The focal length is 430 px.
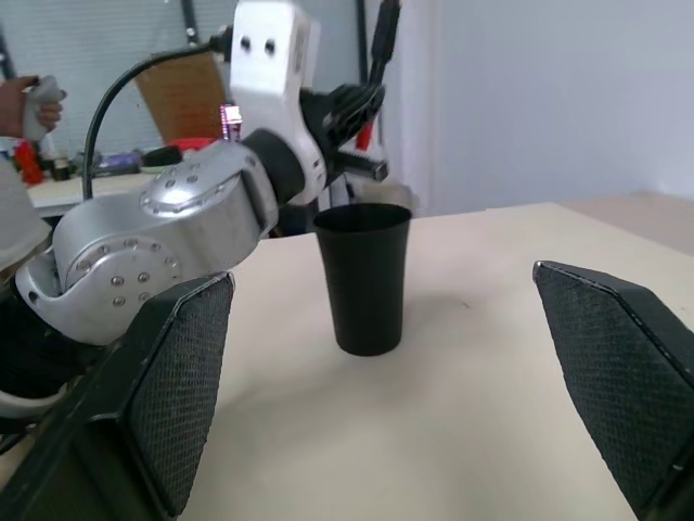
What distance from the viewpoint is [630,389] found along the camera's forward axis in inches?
2.70

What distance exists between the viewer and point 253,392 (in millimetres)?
322

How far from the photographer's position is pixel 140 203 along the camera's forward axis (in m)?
0.209

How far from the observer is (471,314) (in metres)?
0.403

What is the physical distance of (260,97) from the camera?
0.235 meters

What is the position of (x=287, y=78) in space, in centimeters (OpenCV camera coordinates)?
(-2.8, -9.6, 22.5)

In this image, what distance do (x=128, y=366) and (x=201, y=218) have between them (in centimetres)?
15.2

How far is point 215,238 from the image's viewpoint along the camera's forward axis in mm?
214

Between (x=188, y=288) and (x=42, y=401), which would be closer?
(x=188, y=288)

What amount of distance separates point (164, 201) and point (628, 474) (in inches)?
7.86

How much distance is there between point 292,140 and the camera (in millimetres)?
246

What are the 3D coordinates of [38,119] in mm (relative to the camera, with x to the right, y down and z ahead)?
(-670, -312, 939)

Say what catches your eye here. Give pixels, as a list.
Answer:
- cup (364, 277)

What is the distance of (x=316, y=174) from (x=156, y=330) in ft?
0.667

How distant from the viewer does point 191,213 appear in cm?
20.2

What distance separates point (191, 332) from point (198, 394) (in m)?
0.012

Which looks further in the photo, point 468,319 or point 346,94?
point 468,319
